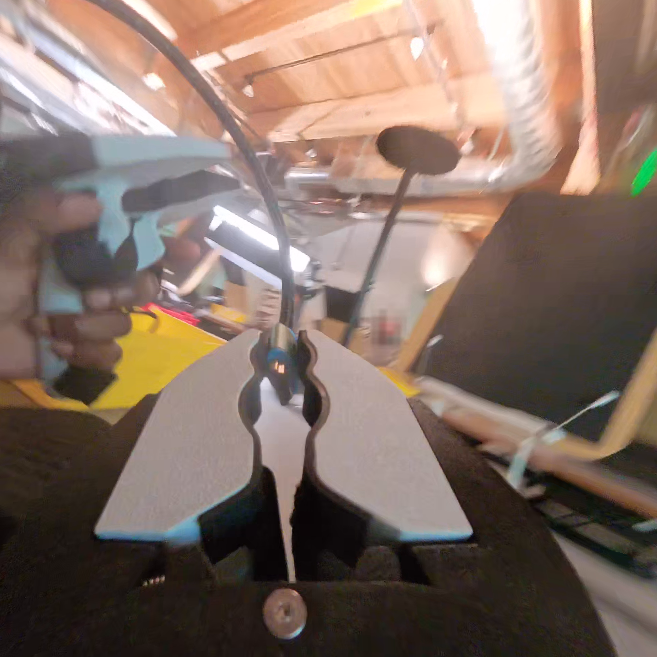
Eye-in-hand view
- Compute the norm of the vector from pixel (289, 17) to the yellow bin at pixel (152, 360). In meters, please. No need to be exact.
- approximately 3.64 m
- What's the depth of the yellow bin at pixel (152, 360) in this frame? In meters, please. No need to be exact.
- approximately 0.43 m
- checking depth order, pixel (211, 257) or pixel (372, 589) nearer the camera?
- pixel (372, 589)
- How far does pixel (41, 314) lie from the point of view of this shot? In meters, please. No need to be exact.
- approximately 0.16 m
- Estimate depth: pixel (182, 420). In meters, please. No need to be exact.
- approximately 0.08 m
- Give the 3D distance separating pixel (182, 420) and pixel (211, 257). In meters, please. No need to be exact.
- approximately 1.17 m
- Along the viewing direction, how far away is pixel (72, 422)? In meters, please. No need to be exact.
- approximately 0.30 m
